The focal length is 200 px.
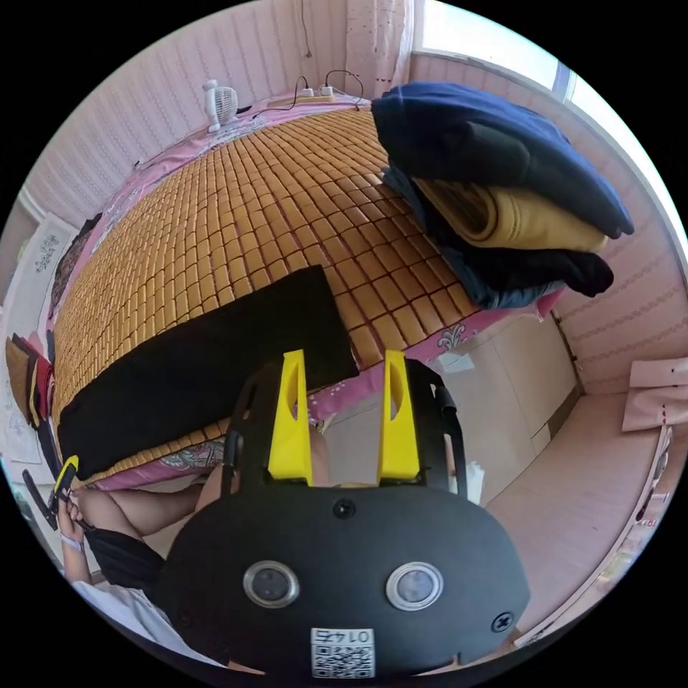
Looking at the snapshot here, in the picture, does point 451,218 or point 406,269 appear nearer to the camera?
point 451,218

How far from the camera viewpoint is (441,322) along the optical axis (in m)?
0.215

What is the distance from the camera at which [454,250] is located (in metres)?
0.202

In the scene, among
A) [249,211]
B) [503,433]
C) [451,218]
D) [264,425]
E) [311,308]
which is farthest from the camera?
[503,433]

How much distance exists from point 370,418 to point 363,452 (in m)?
0.140

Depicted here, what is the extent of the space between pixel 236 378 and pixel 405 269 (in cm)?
24.0

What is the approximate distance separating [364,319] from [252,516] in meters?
0.202

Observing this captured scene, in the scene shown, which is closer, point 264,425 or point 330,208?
point 264,425

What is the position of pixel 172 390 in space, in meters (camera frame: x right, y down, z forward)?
(-0.229, 0.056, 0.212)

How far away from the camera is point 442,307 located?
8.56 inches

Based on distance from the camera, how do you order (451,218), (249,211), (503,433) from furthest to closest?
(503,433)
(249,211)
(451,218)

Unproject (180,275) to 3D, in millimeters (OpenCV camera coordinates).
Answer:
(-274, -124, 263)

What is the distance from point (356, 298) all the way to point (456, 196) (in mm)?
157

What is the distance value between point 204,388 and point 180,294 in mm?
165

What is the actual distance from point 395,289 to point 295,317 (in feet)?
0.393

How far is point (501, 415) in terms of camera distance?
0.708m

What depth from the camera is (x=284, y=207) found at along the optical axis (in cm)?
27.7

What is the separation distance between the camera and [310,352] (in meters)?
0.213

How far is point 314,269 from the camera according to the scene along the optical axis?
23.7cm

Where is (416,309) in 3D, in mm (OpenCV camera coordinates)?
(85, -44, 219)

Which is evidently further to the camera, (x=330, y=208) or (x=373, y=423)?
(x=373, y=423)

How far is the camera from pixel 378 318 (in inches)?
8.64

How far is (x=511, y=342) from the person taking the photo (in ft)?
2.553
